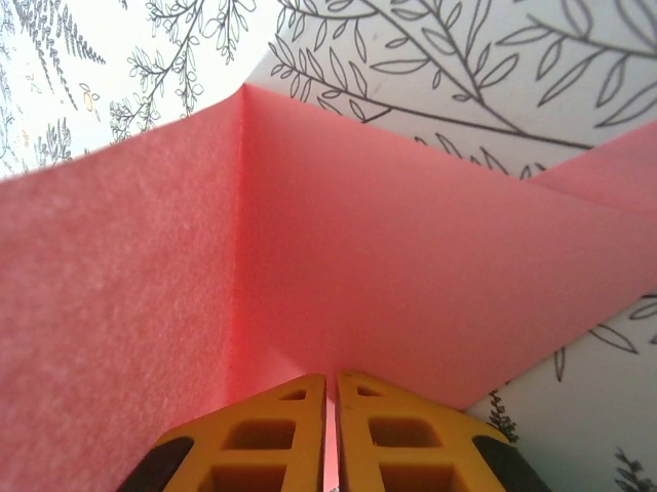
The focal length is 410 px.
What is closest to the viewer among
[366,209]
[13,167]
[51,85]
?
[366,209]

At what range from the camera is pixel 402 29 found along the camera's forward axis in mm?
59

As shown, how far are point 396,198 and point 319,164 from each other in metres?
0.018

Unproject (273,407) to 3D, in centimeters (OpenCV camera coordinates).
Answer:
(-1.0, 3.0, 7.4)

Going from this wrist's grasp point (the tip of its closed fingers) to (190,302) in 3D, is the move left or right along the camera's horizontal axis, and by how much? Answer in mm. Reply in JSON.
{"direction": "left", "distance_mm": 26}

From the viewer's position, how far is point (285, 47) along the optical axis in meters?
0.075

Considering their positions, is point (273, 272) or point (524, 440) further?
point (273, 272)

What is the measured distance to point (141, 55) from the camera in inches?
4.51

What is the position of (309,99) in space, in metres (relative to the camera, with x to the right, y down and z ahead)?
(-0.004, -0.027, 0.075)

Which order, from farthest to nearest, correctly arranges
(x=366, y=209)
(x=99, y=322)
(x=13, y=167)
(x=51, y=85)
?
(x=13, y=167) > (x=51, y=85) > (x=366, y=209) > (x=99, y=322)

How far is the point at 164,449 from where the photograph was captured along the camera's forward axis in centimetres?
6.1

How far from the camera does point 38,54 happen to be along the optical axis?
0.180m

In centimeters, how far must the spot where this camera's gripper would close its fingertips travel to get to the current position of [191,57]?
8.7

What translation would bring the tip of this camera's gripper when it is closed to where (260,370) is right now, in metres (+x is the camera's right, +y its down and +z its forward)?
(-0.018, -0.002, 0.011)

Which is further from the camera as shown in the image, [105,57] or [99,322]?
[105,57]

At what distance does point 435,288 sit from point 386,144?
0.081 feet

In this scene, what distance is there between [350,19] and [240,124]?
0.033m

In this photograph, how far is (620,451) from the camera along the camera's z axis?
54 mm

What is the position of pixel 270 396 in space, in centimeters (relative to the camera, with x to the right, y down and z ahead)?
(-1.1, 2.9, 7.9)

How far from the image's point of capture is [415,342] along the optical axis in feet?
0.236

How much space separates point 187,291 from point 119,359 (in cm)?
2.0

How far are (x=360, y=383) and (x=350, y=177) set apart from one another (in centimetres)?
4.2

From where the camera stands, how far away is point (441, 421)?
69 millimetres

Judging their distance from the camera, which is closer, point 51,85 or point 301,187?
point 301,187

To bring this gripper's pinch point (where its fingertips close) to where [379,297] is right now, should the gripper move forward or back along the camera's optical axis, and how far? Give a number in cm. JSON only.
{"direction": "back", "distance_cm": 1.9}

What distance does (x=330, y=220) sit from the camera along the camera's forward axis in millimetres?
77

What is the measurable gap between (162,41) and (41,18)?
0.102 meters
